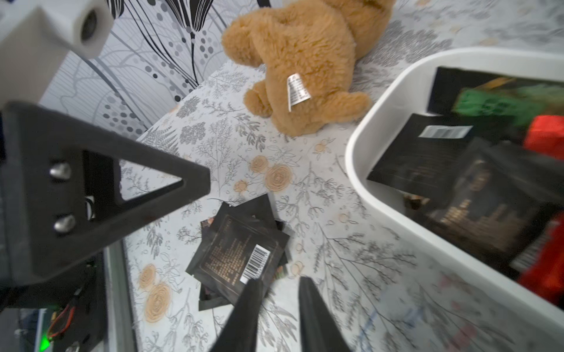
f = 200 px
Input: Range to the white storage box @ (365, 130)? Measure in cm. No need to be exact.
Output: about 17 cm
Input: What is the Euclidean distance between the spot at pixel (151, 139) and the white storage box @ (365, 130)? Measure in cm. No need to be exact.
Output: about 44 cm
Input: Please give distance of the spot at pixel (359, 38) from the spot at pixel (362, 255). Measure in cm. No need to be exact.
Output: about 25 cm
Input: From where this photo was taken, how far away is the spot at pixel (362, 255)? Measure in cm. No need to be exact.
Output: about 18 cm
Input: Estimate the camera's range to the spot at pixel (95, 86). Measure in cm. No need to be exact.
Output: about 42 cm
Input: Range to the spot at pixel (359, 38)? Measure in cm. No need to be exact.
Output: about 26 cm
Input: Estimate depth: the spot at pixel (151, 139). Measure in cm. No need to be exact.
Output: about 43 cm
